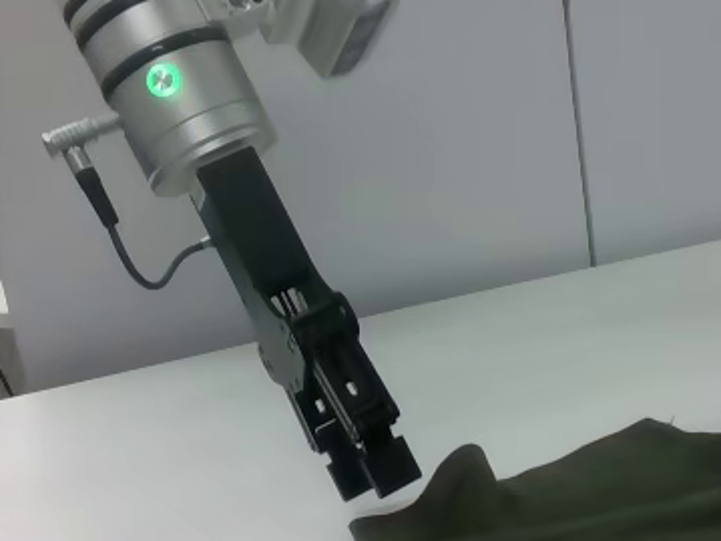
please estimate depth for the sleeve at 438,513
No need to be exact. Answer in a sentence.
The distance between the lens and the sleeve at 438,513 is 51 cm.
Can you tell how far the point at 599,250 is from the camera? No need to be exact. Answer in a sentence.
The camera depth at the point at 599,250 is 87 cm.
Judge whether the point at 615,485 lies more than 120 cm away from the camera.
No.
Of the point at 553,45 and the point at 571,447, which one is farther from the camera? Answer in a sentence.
Of the two, the point at 571,447 and the point at 553,45, the farther is the point at 553,45.
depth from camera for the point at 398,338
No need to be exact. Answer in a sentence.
The depth of the point at 398,338 is 77 cm.
